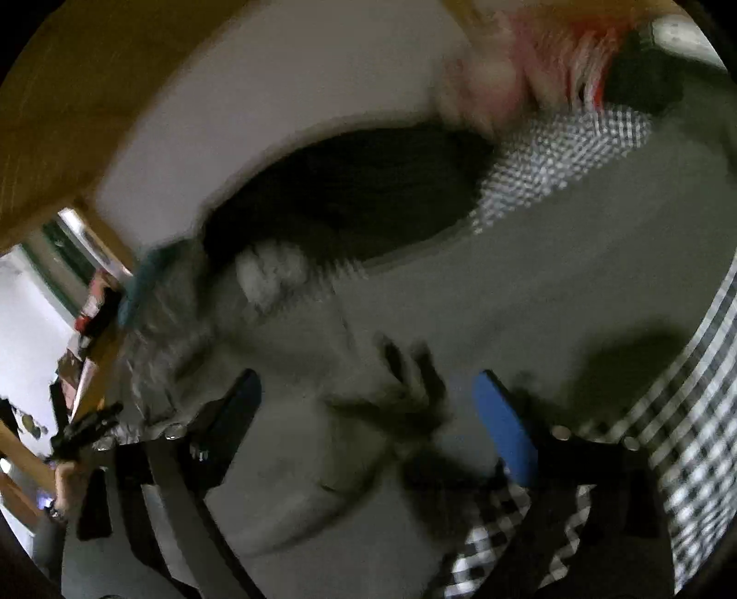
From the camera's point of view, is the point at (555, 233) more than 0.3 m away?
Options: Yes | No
No
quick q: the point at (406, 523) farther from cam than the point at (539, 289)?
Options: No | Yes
No
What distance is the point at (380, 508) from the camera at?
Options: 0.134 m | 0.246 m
0.134 m
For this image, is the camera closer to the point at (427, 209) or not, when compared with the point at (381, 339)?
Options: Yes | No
No
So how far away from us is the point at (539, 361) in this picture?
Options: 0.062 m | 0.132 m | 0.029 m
0.132 m
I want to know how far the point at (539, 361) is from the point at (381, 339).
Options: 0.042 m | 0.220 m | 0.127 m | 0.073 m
0.127 m
